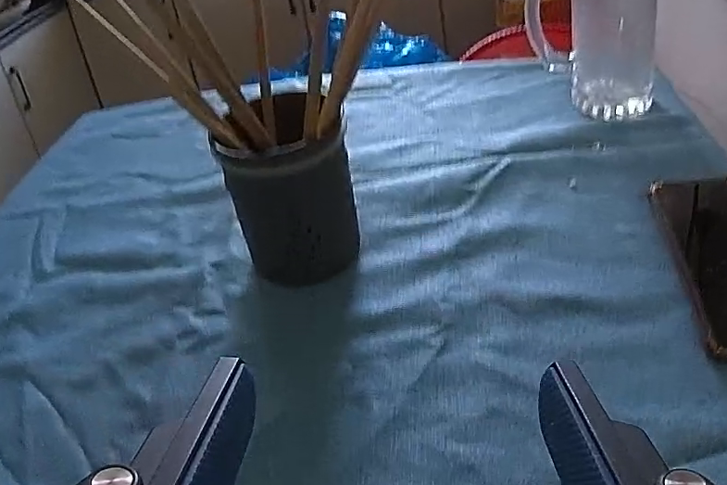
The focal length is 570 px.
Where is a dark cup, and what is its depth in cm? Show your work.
Location: (290, 193)
Edge pixels: (235, 210), (349, 168)
Size in the image = sqrt((349 - 235)^2 + (210 - 168)^2) = 121 px
Physical size ≈ 7.3 cm
Depth = focal length * physical size / size in the image = 570 * 7.3 / 121 = 34.4 cm
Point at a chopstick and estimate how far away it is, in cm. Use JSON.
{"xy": [310, 134], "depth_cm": 31.4}
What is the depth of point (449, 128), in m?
0.503
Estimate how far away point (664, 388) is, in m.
0.261
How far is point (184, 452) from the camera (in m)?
0.084
